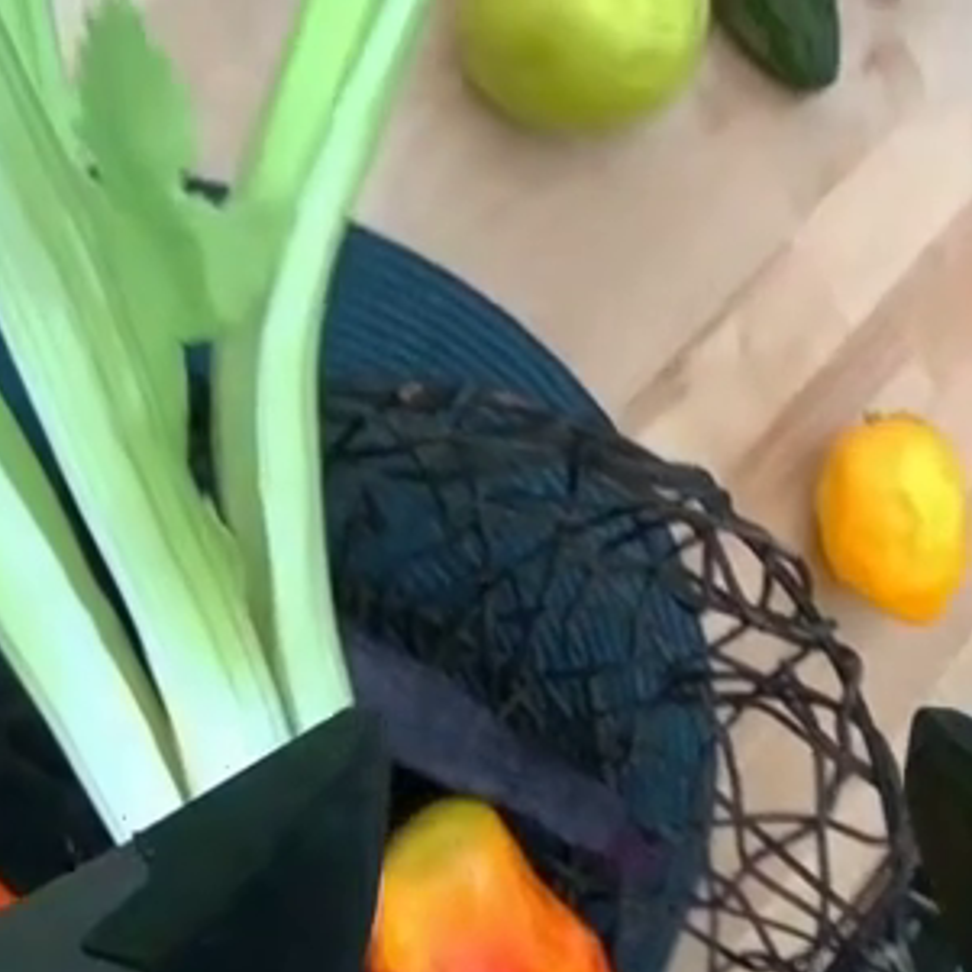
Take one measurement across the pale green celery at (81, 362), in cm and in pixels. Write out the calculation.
Actual span ~ 2.0 cm
Endpoints: (30, 386), (153, 330)
Span in pixels = sqrt((153 - 30)**2 + (386 - 330)**2) = 135 px
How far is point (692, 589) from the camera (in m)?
0.303
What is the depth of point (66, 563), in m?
0.178
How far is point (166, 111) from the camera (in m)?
0.149
